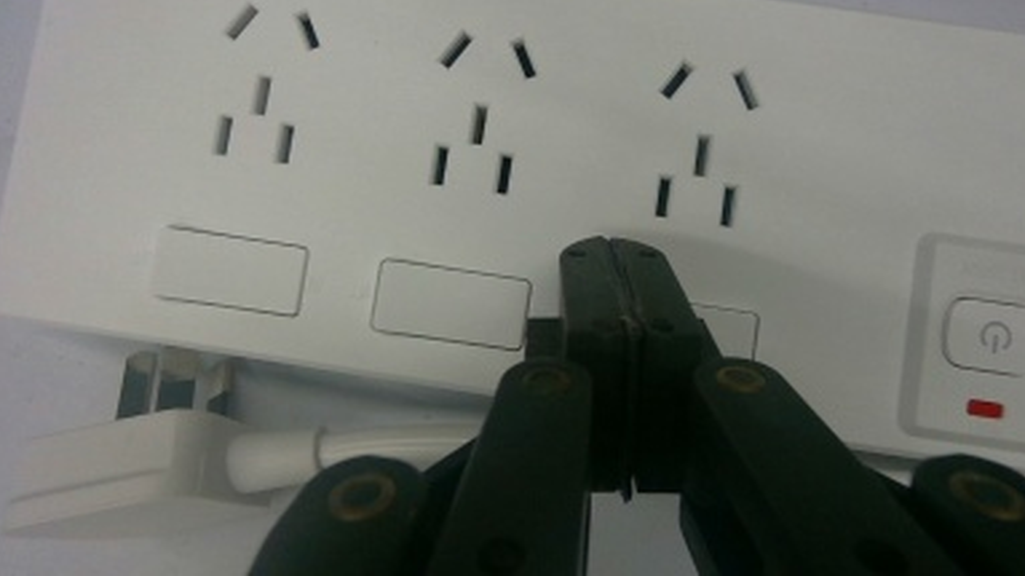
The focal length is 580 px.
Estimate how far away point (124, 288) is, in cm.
11.5
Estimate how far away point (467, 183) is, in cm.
11.4
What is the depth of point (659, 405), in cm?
7.6
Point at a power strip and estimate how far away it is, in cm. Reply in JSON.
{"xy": [338, 124], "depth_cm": 11.6}
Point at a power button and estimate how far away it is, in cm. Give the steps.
Position in the image: (996, 330)
Opposite edges: (990, 372), (999, 303)
Span in pixels = sqrt((999 - 990)^2 + (372 - 303)^2) = 70 px
Real span: about 1.3 cm
Depth = focal length * real span / span in pixels = 580 * 1.3 / 70 = 10.8 cm
